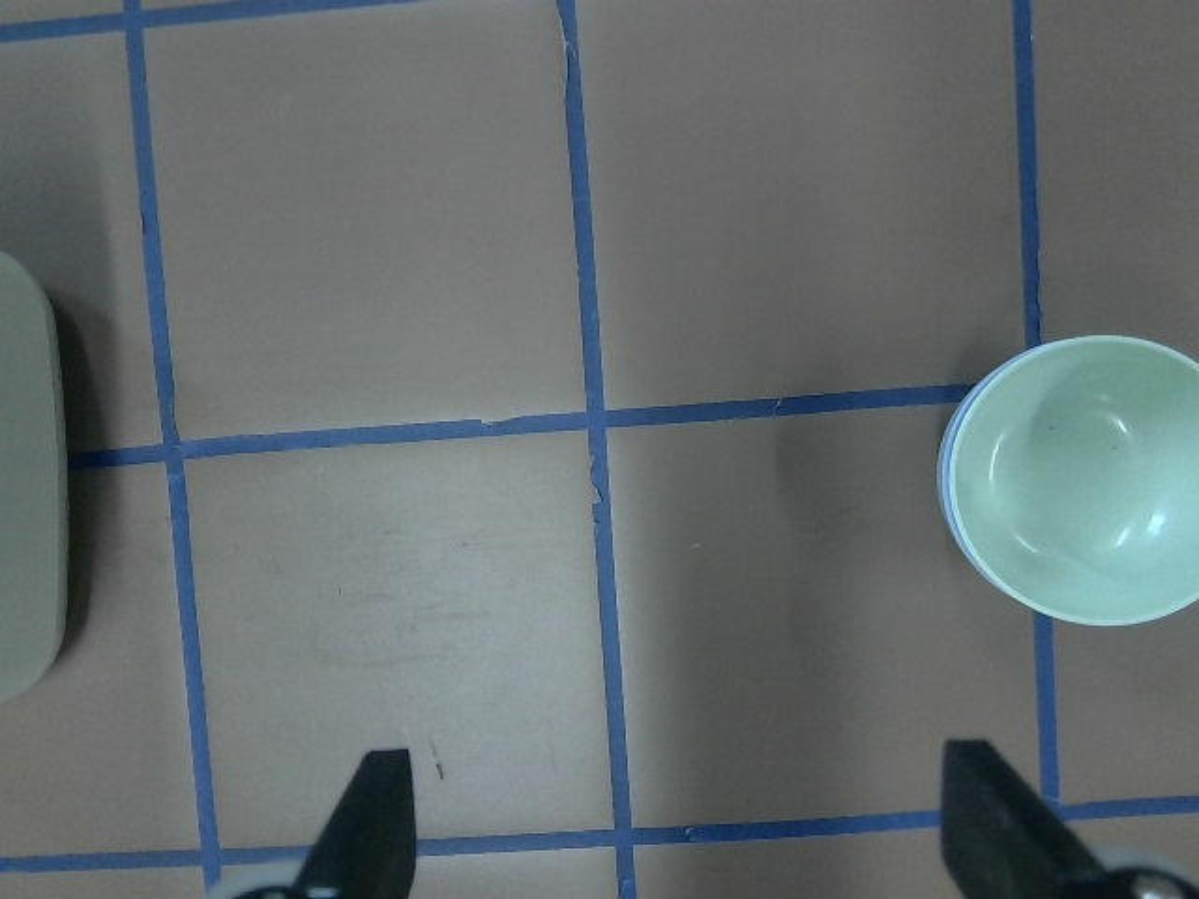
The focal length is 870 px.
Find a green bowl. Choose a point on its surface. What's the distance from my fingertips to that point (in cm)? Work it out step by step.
Where the fingertips would meet: at (671, 764), depth ~ 16.0 cm
Green bowl: at (1068, 476), depth ~ 46.8 cm
Ahead = object depth - fingertip depth = 46.8 - 16.0 = 30.8 cm
Right of the fingertips ~ 23.8 cm
Down from the fingertips ~ -4.5 cm
Total distance = sqrt(ahead**2 + right**2 + down**2) = sqrt(30.8**2 + 23.8**2 + (-4.5)**2) = 39.2 cm
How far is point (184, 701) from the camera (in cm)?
49.9
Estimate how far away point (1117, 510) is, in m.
0.459
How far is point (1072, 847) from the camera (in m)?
0.111
